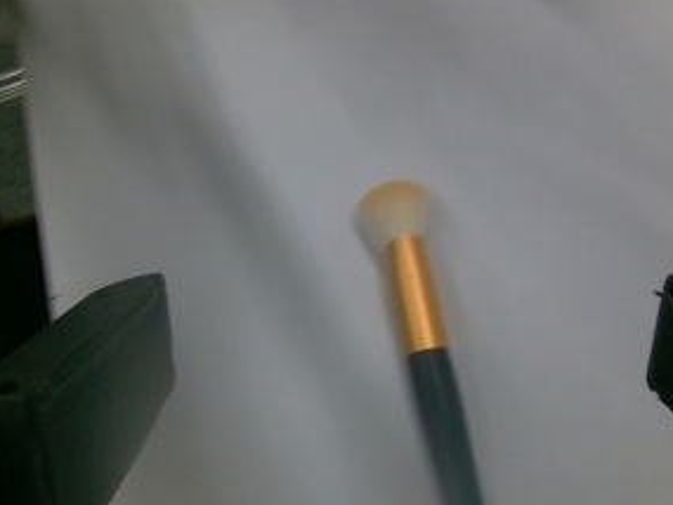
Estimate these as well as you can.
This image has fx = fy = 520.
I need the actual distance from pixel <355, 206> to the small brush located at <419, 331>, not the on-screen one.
Approximately 7.3 centimeters.
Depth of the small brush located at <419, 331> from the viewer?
Approximately 19.3 centimeters.
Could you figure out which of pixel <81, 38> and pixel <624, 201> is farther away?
Pixel <81, 38>.
